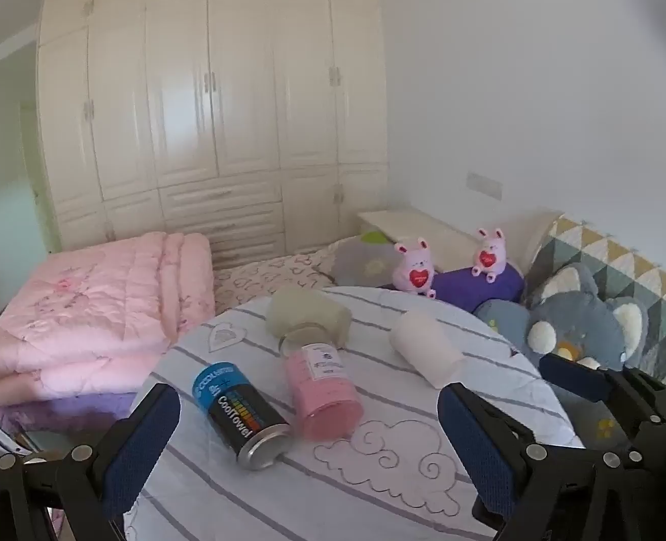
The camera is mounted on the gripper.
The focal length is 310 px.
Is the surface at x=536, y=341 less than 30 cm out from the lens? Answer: nope
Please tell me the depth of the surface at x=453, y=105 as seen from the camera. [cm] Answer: ~142.6 cm
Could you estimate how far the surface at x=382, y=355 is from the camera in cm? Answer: ~41.3 cm
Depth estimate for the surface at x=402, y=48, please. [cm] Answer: ~163.5 cm
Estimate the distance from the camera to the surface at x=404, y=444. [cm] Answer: ~28.4 cm
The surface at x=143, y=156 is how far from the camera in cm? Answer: ~157.0 cm
